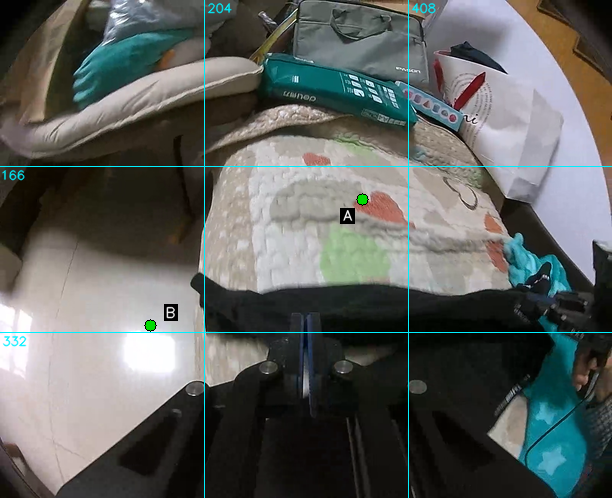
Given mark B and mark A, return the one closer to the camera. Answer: That would be mark A.
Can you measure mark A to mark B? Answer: approx 54.0 centimeters
